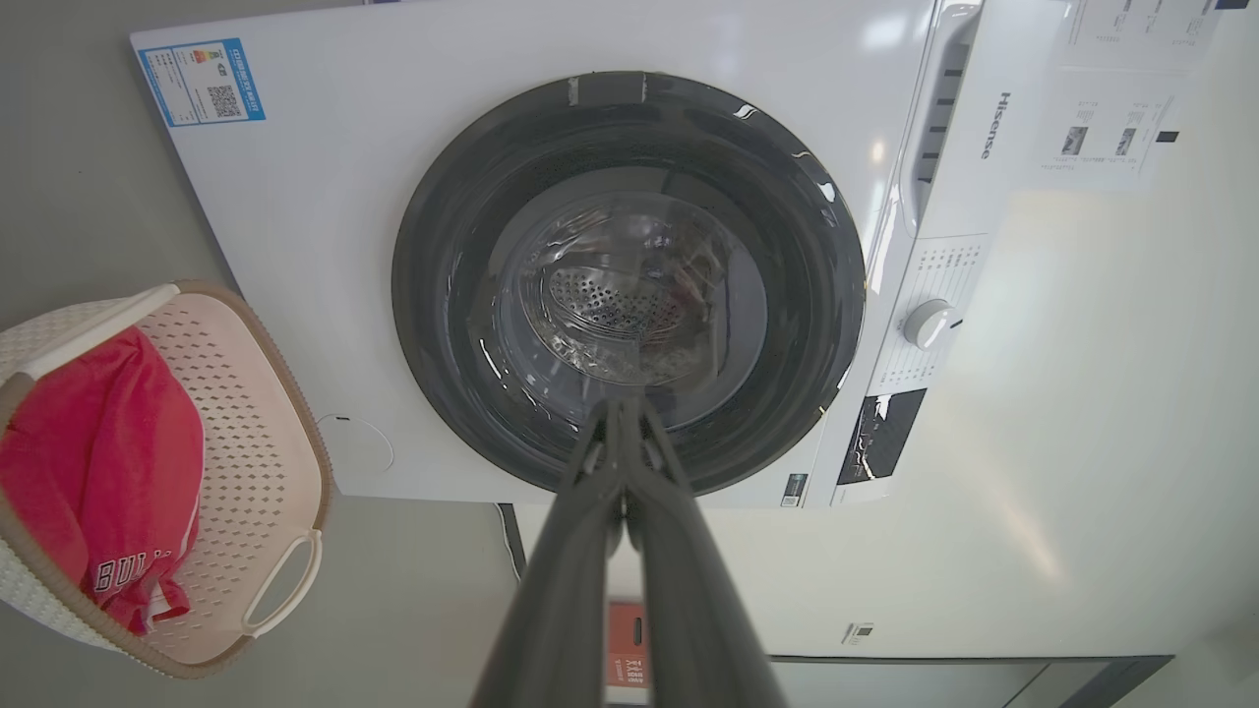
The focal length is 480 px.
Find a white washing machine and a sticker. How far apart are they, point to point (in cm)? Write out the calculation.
White washing machine: at (562, 203), depth ≈ 48.8 cm
Sticker: at (199, 75), depth ≈ 43.9 cm
Difference across the image ≈ 36.5 cm
Depth difference = 48.8 - 43.9 = 4.9 cm
Straight-line distance = sqrt(difference across the image^2 + depth difference^2) = sqrt(36.5^2 + 4.9^2) = 36.8 cm
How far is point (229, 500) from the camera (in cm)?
52.4
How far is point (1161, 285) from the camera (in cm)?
113.8
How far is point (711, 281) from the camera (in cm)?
55.3
